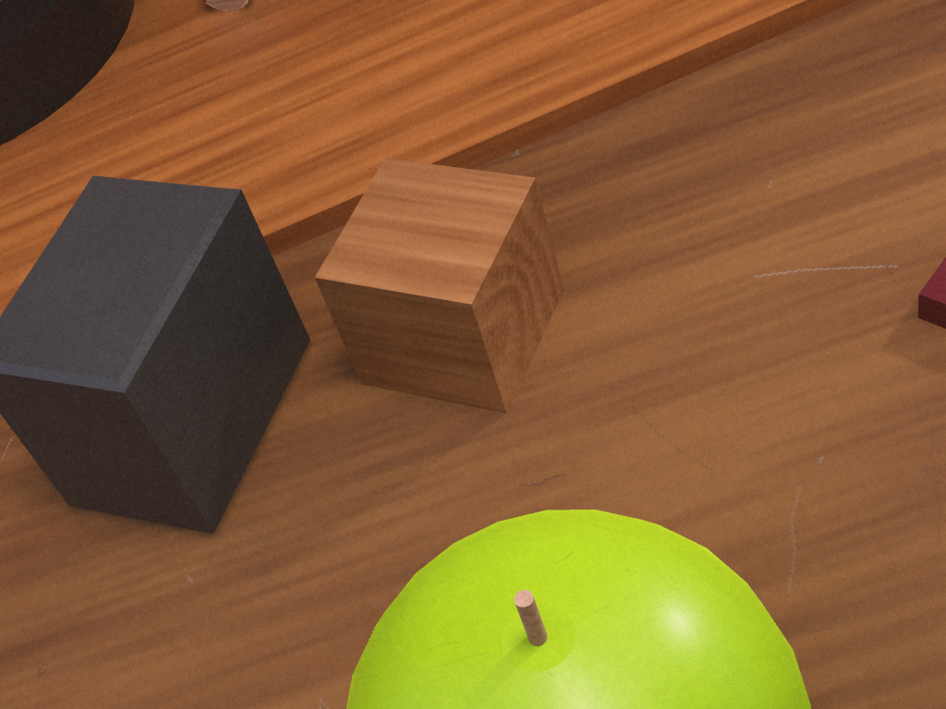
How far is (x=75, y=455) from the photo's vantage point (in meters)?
0.289

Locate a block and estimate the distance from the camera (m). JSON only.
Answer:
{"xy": [149, 351], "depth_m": 0.268}

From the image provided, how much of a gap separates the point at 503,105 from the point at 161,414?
12.3 centimetres

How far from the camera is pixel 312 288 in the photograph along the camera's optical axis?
1.105ft

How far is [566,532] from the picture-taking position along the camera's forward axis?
8.32 inches

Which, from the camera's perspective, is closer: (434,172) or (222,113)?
(434,172)

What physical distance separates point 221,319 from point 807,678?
12.7 cm

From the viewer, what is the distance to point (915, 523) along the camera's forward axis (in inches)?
10.50

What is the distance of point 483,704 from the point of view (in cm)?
19.3

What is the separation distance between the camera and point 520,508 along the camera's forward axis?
0.941ft

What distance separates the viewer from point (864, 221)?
315 millimetres

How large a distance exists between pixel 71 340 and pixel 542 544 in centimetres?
10.8

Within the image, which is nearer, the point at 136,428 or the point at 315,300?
the point at 136,428

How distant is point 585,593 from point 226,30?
0.793 feet

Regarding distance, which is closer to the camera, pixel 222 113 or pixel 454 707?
pixel 454 707

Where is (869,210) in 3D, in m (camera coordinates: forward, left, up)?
(0.316, -0.084, 0.030)

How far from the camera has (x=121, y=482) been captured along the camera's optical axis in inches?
11.49

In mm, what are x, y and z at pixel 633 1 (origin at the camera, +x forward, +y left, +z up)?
(367, -39, 87)
